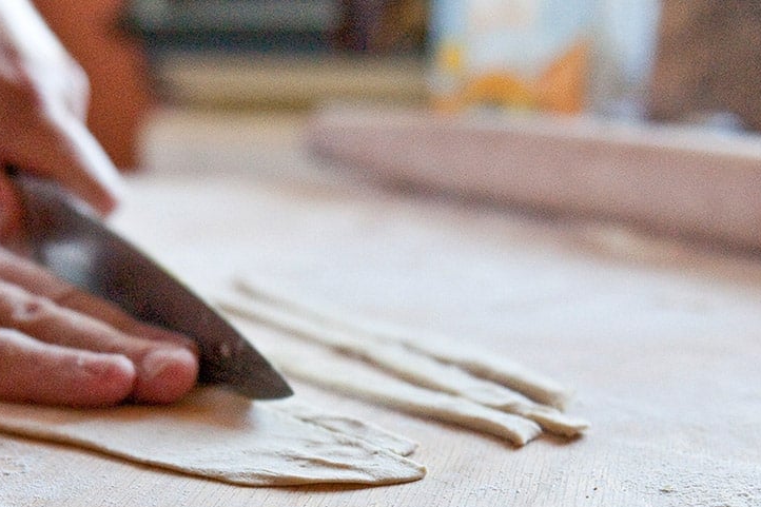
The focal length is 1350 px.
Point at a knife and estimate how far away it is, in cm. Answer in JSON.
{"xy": [137, 286], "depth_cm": 43.4}
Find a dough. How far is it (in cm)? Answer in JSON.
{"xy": [221, 441], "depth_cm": 37.5}
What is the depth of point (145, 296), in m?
0.431
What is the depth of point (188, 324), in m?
0.415
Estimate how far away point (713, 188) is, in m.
0.608
